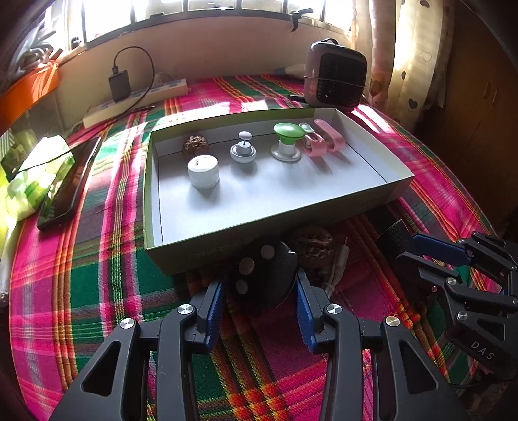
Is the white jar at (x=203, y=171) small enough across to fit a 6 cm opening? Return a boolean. True
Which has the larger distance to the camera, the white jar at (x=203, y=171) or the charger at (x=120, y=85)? The charger
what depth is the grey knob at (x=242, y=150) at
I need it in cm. Approx. 18.3 cm
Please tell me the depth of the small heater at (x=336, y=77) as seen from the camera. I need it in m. Approx. 0.260 m
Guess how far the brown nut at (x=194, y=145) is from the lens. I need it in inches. Approx. 7.0 in
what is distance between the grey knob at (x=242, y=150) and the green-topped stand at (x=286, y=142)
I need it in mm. Approx. 46 mm
